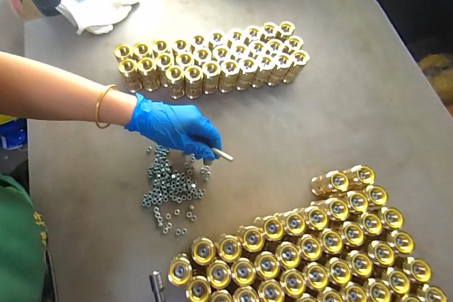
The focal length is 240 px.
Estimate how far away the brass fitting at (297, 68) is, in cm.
45.1
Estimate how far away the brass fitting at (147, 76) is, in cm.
43.9
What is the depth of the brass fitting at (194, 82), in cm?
43.7
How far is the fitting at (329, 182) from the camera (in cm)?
38.1
